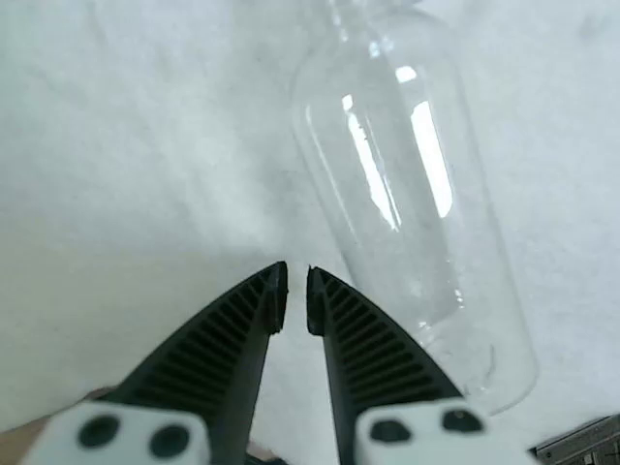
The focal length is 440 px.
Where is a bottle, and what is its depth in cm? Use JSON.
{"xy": [382, 125], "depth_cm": 13.7}
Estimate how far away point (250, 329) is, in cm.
10.7
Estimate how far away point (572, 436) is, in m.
0.182
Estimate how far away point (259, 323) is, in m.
0.114
